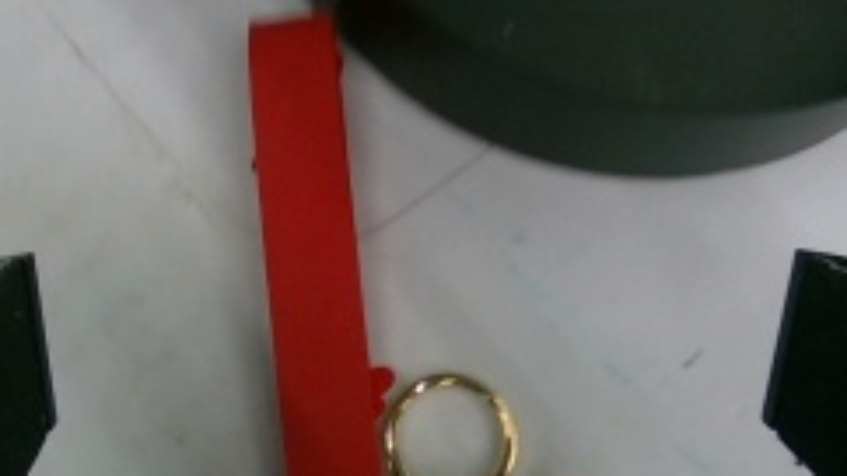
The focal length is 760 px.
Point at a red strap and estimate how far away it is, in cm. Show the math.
Pixel: (323, 365)
Edge pixels: (274, 318), (361, 310)
Size in the image = sqrt((361 - 274)^2 + (318 - 310)^2) = 87 px
Real size: about 1.4 cm
Distance = focal length * real size / size in the image = 760 * 1.4 / 87 = 12.2 cm
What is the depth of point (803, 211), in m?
0.143
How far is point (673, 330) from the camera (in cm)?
13.7
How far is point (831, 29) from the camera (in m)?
0.151
